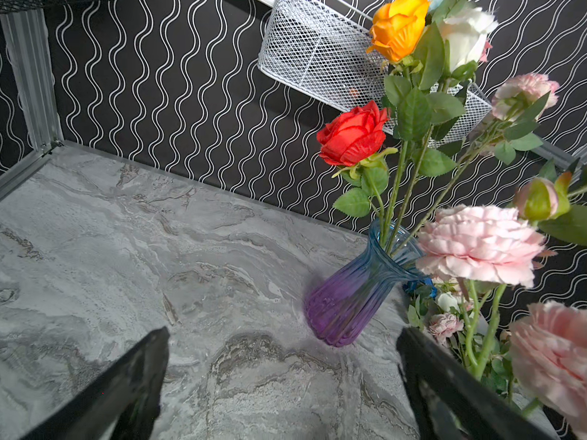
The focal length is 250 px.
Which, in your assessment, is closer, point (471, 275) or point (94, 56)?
point (471, 275)

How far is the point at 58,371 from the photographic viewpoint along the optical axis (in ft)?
0.938

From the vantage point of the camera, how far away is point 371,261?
1.180ft

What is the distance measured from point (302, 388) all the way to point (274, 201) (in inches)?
16.74

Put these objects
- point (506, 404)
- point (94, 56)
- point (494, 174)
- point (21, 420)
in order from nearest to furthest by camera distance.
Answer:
point (506, 404) → point (21, 420) → point (94, 56) → point (494, 174)

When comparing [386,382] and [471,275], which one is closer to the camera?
[471,275]

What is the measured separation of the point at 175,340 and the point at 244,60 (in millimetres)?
488

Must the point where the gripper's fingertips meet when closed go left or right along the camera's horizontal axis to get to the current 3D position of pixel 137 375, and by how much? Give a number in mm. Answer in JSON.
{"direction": "left", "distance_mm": 47}

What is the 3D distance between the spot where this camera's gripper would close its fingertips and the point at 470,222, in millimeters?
158

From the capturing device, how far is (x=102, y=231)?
1.376 ft

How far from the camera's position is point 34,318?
0.306 meters

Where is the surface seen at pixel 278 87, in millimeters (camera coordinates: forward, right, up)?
(521, -33, 270)

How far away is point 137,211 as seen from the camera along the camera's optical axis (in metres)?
0.477

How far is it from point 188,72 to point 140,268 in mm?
371

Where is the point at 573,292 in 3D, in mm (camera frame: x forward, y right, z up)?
(610, 665, -160)

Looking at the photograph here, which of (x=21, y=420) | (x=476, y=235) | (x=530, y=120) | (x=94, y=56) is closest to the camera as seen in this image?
(x=476, y=235)

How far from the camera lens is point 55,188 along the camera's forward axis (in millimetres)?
433

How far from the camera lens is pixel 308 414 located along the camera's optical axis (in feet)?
1.217

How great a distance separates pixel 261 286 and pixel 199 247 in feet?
0.470

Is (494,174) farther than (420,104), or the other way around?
(494,174)

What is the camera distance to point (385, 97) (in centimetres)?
33.6

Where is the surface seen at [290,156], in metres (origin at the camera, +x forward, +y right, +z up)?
(0.618, -0.009, 0.154)

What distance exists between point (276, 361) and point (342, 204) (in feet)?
0.871

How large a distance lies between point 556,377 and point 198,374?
0.363m

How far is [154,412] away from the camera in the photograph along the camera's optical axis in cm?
8.8

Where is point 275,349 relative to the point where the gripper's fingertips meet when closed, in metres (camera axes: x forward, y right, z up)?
(0.315, -0.028, -0.153)

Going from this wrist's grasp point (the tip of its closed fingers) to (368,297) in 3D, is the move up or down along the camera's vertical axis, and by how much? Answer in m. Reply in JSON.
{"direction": "down", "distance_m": 0.064}
